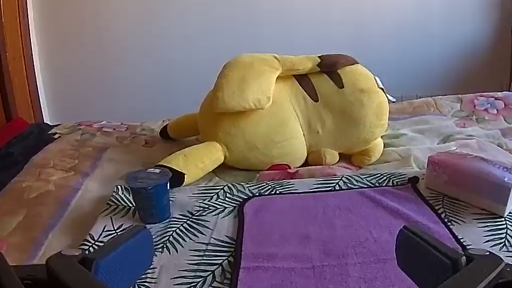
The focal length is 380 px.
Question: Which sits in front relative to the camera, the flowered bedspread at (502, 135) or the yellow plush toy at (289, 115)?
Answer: The nearer one is the yellow plush toy.

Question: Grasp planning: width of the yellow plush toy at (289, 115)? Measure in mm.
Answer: My estimate is 201 millimeters.

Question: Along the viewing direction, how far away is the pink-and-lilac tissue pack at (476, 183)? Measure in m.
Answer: The pink-and-lilac tissue pack at (476, 183) sits about 0.487 meters away.

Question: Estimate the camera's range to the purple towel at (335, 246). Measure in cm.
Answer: The purple towel at (335, 246) sits about 42.8 centimeters away.

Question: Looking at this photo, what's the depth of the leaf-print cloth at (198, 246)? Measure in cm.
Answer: The camera is 44.6 centimeters from the leaf-print cloth at (198, 246).

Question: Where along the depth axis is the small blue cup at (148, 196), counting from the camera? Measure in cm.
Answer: The camera is 47.5 centimeters from the small blue cup at (148, 196).

